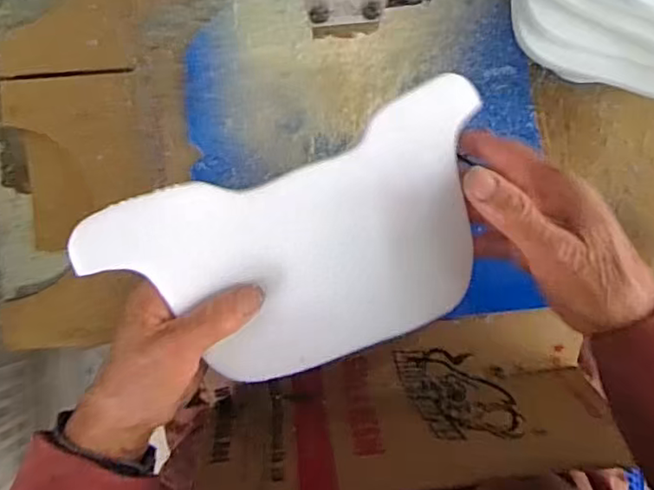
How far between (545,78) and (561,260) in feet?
0.825

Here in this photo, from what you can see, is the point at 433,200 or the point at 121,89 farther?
the point at 121,89

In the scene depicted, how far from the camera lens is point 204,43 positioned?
540mm

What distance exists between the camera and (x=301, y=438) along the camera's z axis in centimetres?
52.3

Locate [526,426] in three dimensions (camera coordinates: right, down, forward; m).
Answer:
(0.162, 0.148, 0.509)

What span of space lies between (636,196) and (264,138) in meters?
0.321

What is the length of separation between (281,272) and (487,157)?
15.2 centimetres

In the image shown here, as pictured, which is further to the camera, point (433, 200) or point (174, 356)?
point (433, 200)

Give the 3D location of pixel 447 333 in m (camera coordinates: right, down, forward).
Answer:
(0.108, 0.080, 0.560)

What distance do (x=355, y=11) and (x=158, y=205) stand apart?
0.147 m

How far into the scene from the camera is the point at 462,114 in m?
0.392

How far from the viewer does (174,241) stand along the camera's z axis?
34.0 centimetres

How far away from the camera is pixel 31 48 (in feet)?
1.792

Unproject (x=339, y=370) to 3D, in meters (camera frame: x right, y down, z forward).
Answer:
(0.011, 0.116, 0.563)

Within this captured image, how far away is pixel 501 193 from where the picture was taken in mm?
349

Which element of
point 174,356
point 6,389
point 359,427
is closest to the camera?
point 174,356

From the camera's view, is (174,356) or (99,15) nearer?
(174,356)

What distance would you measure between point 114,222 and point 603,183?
0.410 m

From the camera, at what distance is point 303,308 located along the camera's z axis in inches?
14.59

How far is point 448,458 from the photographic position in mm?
481

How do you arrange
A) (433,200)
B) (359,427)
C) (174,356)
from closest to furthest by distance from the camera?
(174,356)
(433,200)
(359,427)

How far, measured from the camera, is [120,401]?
341 mm

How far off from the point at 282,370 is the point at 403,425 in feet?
0.617
